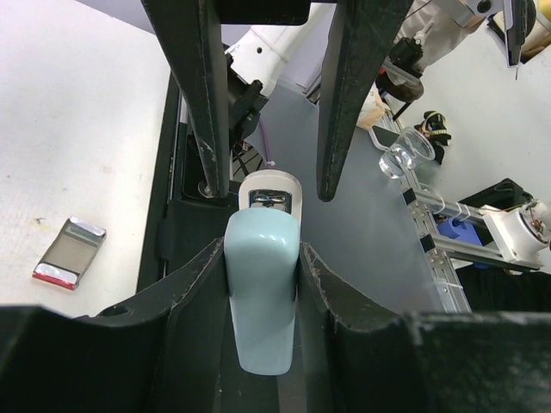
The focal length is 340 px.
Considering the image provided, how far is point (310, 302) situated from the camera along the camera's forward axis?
0.092 metres

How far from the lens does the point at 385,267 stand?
23.49 inches

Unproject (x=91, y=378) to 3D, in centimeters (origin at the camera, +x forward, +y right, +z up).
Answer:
(4.6, -2.5, -2.3)

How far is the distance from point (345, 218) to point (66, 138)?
446 mm

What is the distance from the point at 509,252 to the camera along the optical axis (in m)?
0.770

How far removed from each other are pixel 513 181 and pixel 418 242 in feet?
5.706

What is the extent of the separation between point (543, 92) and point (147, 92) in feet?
7.544

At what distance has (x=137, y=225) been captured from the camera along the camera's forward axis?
40.3cm

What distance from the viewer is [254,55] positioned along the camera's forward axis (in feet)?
1.279

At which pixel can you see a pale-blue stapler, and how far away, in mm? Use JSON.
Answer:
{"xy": [263, 297], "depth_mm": 136}

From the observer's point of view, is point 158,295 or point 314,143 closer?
point 158,295

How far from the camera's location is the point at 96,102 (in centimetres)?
46.6

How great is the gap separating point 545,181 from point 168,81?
7.007 ft

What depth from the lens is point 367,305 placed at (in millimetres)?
79

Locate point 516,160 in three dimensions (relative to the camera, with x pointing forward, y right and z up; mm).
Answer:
(1997, 1453, 297)

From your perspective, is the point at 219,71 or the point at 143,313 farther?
the point at 219,71

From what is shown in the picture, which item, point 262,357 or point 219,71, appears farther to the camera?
point 262,357

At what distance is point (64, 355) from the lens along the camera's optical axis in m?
0.040
